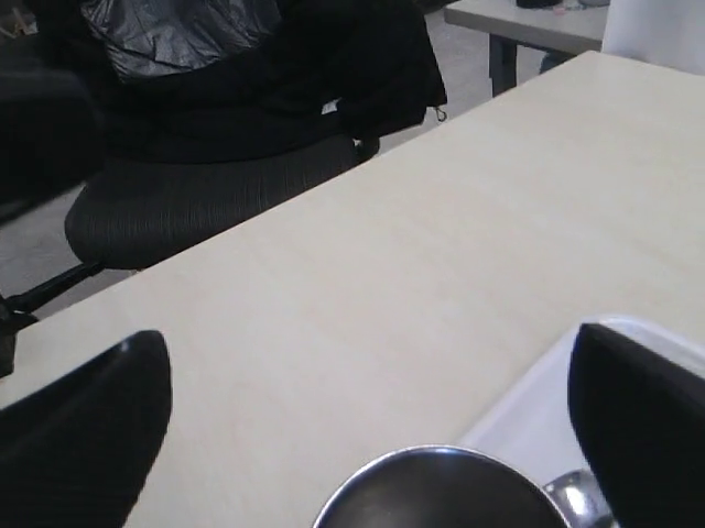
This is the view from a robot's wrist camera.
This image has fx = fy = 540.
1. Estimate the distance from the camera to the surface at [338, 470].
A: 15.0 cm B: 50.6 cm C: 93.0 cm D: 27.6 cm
D
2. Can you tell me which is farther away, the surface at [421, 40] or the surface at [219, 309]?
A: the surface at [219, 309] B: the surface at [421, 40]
B
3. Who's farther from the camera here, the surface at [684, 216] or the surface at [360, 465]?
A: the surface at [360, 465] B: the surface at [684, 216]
B
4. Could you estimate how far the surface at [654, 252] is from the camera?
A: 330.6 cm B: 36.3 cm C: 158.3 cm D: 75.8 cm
B
